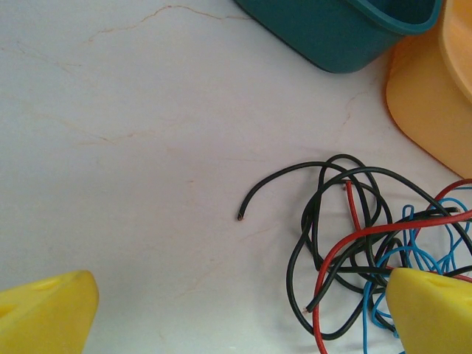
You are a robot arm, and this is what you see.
<question>If you covered the left half of this photo with your hand, would most of the orange bin at <430, 77> still be visible?</question>
<answer>Yes</answer>
<question>Would tapping the teal bin at <340, 35> from the right move it closer to the middle of the image?</question>
<answer>Yes</answer>
